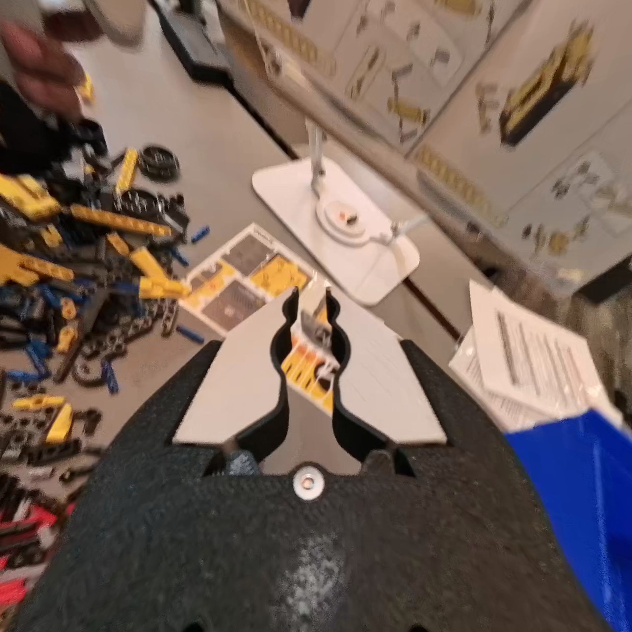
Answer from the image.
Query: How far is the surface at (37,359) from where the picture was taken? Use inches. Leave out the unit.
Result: 6.8
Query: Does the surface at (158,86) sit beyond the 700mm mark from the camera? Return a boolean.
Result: false
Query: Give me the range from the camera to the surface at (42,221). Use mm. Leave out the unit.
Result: 212
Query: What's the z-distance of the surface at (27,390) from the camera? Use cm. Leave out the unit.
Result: 16.4
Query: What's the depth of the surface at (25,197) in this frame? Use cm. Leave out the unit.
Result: 20.7
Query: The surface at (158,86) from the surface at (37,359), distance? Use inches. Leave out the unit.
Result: 14.6
